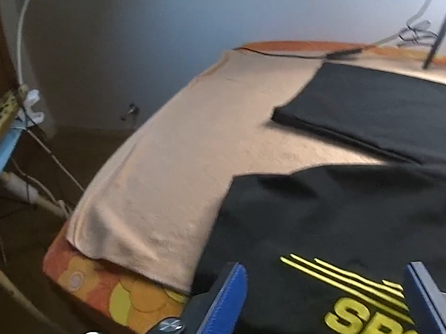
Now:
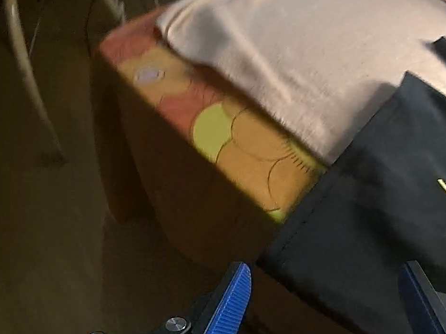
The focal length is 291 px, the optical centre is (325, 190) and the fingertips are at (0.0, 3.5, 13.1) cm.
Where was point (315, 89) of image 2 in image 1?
[172, 237]
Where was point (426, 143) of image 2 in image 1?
[263, 233]
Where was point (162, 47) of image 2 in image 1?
[76, 254]
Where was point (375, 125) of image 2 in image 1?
[211, 247]
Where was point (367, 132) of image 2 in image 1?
[206, 257]
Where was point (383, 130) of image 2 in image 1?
[219, 247]
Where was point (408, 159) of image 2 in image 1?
[249, 257]
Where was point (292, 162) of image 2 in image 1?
[170, 304]
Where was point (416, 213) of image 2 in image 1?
[264, 300]
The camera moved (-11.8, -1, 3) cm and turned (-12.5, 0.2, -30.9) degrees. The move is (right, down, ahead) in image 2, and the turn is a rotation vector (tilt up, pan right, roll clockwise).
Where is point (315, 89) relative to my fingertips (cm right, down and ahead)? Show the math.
Same point in image 1: (172, 237)
Lens distortion: too large to triangulate
Estimated depth ≈ 19.4 cm
Right of the camera ≈ -0.7 cm
Down from the camera ≈ -7.1 cm
From the fingertips = (right, down, depth) − fingertips = (-0.7, -7.1, 19.4) − (0.0, 3.5, 13.1) = (-0.7, -10.6, 6.3) cm
Between the fingers? no
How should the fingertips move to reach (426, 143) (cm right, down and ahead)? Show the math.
Same point in image 1: (263, 233)
Lens distortion: small
Corrected for the turn = (263, 233) rotated by (12.5, -0.2, 30.9) degrees = (265, 134)
Shift in x = 265 − 426 = -161 px
Pixels from centre = 265 − 325 = -60 px
Depth = (focal length × move right − pixels from centre × move ahead) ÷ shift = (291 × (-11.8) − (-60) × 3) ÷ (-161) = (-3433.8 − (-180)) ÷ (-161) = -3253.8 ÷ (-161) = 20.2 cm
Right of the camera ≈ 7.3 cm
Down from the camera ≈ -3.5 cm
From the fingertips = (right, down, depth) − fingertips = (7.3, -3.5, 20.2) − (0.0, 3.5, 13.1) = (7.3, -7.0, 7.1) cm
Between the fingers? no
